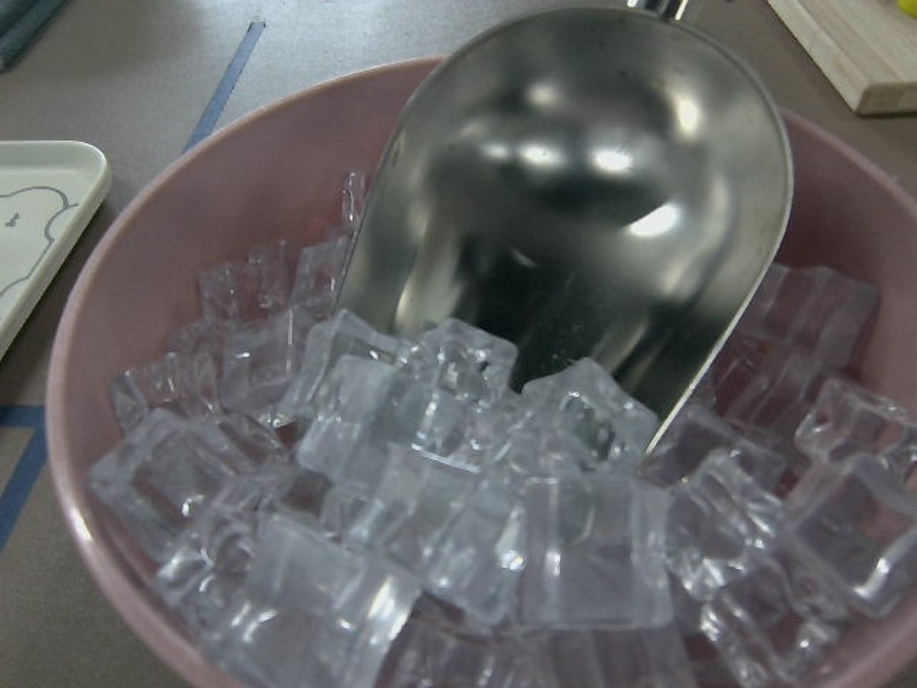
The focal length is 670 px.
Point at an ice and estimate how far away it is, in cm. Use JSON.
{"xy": [317, 612], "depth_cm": 12.5}
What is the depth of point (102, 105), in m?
0.39
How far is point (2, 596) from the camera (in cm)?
20.5
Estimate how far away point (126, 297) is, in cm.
17.9
